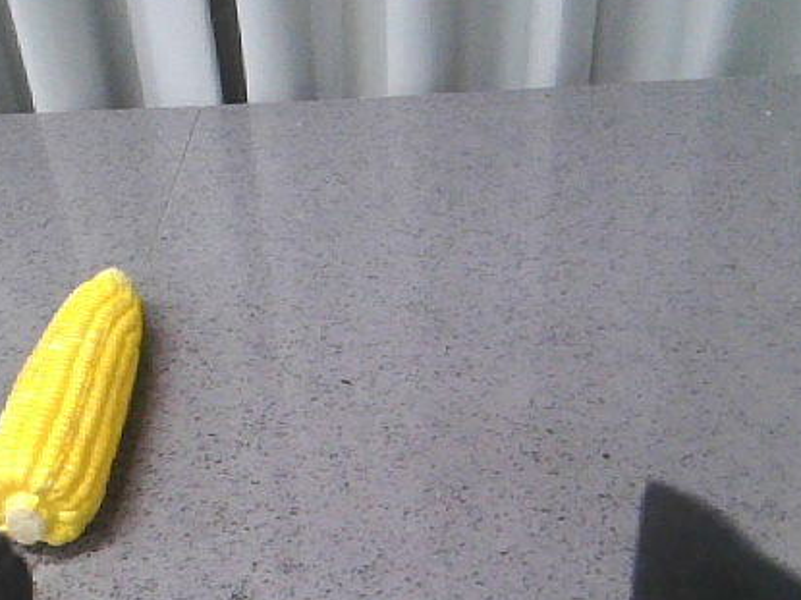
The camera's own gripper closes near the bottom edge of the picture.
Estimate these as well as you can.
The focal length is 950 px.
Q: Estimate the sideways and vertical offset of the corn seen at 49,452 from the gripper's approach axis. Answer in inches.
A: Left 4.3 in, down 4.0 in
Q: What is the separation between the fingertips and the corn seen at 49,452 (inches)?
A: Around 10.9 in
